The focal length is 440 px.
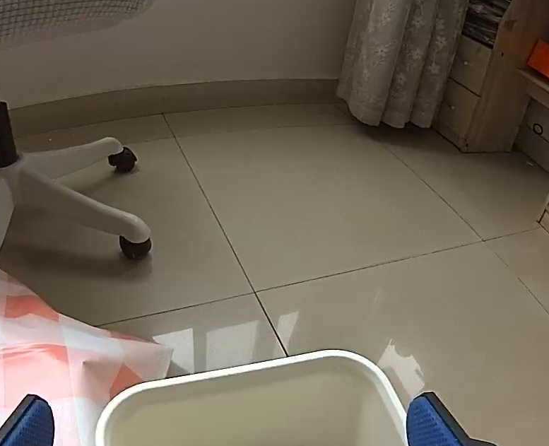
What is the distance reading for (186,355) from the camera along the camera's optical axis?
625 millimetres

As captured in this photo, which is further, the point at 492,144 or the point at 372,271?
the point at 492,144

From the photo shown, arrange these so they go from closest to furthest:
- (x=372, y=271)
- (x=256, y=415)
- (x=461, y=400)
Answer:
1. (x=256, y=415)
2. (x=461, y=400)
3. (x=372, y=271)

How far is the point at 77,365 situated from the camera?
0.304 m

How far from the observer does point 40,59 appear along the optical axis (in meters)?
1.036

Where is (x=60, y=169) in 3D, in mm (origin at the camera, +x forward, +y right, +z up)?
(810, -431, 118)

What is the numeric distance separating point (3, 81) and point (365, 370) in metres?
1.201

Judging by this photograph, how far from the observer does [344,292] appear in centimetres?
78.1

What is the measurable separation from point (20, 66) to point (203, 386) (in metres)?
1.121

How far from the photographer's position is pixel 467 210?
108.1 cm

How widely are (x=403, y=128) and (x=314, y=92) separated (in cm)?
32.5

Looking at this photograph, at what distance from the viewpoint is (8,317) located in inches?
13.34

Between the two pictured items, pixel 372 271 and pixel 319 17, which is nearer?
pixel 372 271

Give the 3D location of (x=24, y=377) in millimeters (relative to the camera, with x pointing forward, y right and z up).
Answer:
(280, -192, -116)

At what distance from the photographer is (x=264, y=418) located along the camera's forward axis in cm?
34.9

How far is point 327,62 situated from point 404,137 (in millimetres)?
359

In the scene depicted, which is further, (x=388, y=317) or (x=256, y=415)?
(x=388, y=317)

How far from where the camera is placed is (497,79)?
122.5 centimetres

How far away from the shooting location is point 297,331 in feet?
2.280

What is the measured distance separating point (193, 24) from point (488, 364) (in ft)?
3.728

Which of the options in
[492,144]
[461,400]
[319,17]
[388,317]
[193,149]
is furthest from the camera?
[492,144]

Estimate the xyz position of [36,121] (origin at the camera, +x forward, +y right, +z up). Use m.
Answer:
(1.127, -0.688, 0.319)

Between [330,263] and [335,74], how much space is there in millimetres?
866
